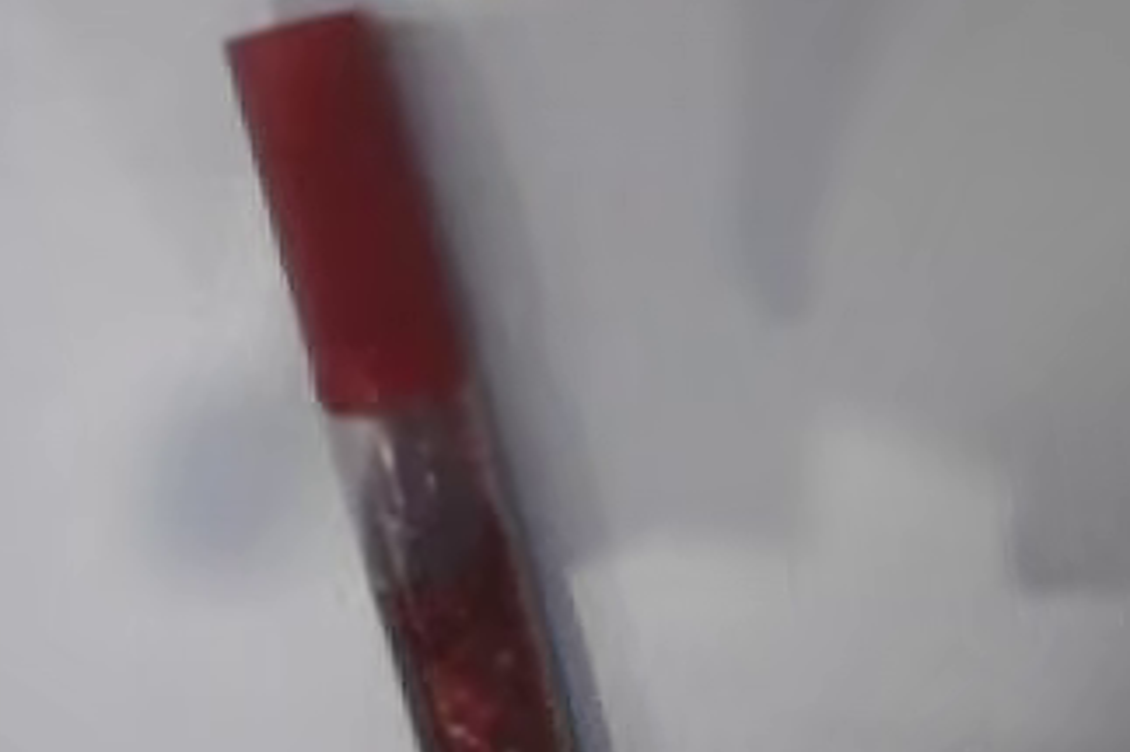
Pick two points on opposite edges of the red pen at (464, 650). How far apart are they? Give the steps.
Actual size ≈ 1.4 cm
Endpoints: (398, 668), (544, 629)
Size in pixels = √((544 - 398)² + (668 - 629)²) = 151 px
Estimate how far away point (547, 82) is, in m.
0.149
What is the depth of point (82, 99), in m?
0.154
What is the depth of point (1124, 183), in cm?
14.7
